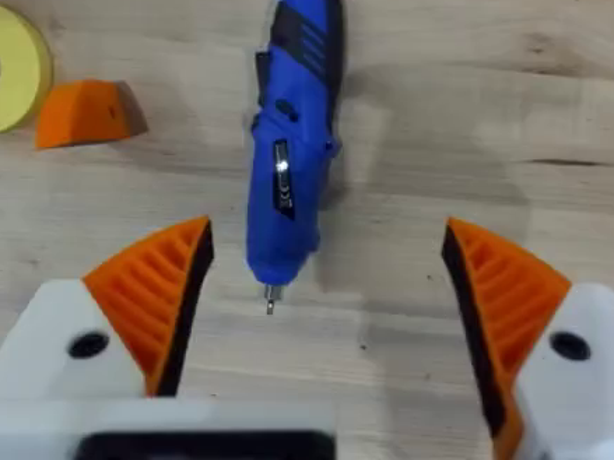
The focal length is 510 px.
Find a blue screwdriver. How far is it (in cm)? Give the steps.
Location: (301, 60)
Opposite edges: (253, 136), (337, 141)
Size in pixels = sqrt((337 - 253)^2 + (141 - 136)^2) = 84 px
True size ≈ 5.4 cm
Depth = focal length * true size / size in pixels = 510 * 5.4 / 84 = 32.8 cm
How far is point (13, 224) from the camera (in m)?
0.371
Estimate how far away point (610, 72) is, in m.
0.350
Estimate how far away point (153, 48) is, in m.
0.350
